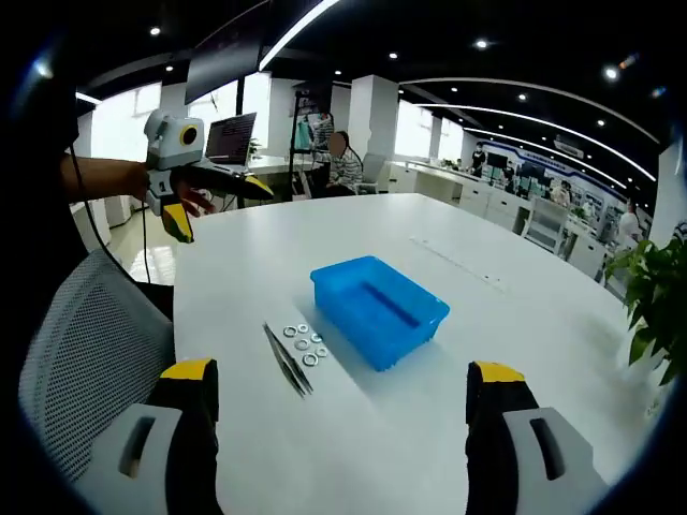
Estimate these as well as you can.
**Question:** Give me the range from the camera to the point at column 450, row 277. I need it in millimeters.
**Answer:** about 446 mm

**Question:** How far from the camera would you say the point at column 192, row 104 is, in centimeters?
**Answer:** about 254.6 cm

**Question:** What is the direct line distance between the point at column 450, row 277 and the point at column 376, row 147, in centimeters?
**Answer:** about 418.2 cm

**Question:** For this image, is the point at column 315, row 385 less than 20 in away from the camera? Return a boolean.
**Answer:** true

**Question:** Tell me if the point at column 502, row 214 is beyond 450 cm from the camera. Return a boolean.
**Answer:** false

